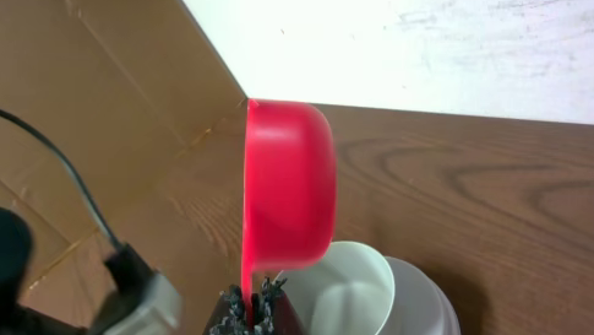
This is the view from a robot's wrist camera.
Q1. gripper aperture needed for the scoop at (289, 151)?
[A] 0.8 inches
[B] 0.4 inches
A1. [A]

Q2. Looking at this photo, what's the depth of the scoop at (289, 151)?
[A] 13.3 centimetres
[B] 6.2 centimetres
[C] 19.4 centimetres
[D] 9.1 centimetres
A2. [D]

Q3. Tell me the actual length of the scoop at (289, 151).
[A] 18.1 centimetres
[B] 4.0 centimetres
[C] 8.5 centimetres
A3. [B]

